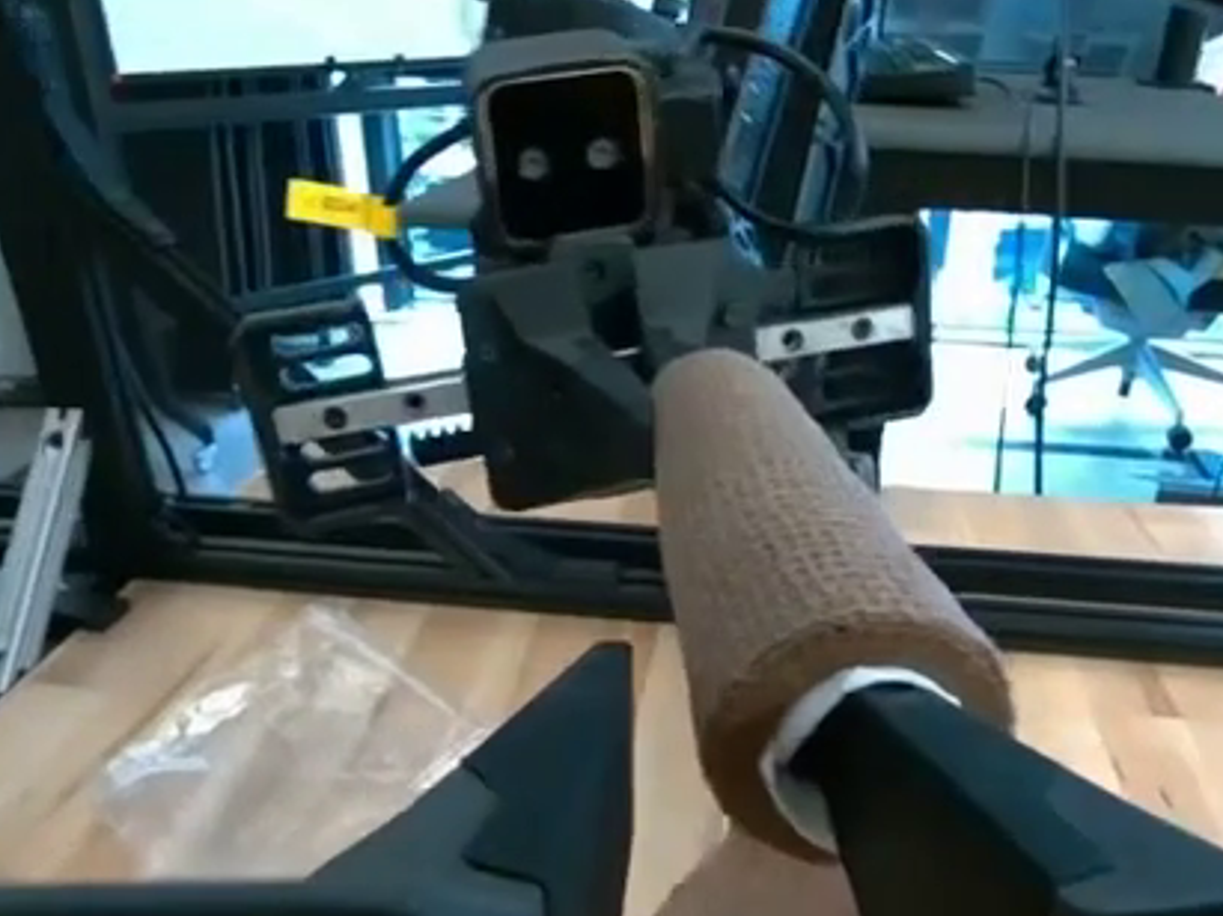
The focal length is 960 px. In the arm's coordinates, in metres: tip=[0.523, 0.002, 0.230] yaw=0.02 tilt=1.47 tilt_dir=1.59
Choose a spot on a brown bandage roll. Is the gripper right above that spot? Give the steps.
Brown bandage roll: pixel (810, 599)
Going straight down, the gripper lands at: (739, 682)
Offset right in the image: about 0.005 m
Offset up in the image: about -0.010 m, after correcting for the viewing angle (in raw pixels, the point is above the landing spot)
Image right, in the arm's axes = (cos(yaw), sin(yaw)) = (cos(0.02), sin(0.02)) = (1.000, 0.020)
Image up, in the arm's axes = (-sin(yaw), cos(yaw)) = (-0.020, 1.000)
Move = offset right * image right + offset up * image up = 0.005 * (1.000, 0.020) + (-0.010) * (-0.020, 1.000) = (0.005, -0.010) m
Target = tip + move = (0.523, 0.002) + (0.005, -0.010) = (0.528, -0.008) m
Length of the move = sqrt(0.005^2 + (-0.010)^2) = 0.011 m
Lined up (within 0.02 m)? 0.011 < 0.02, so yes
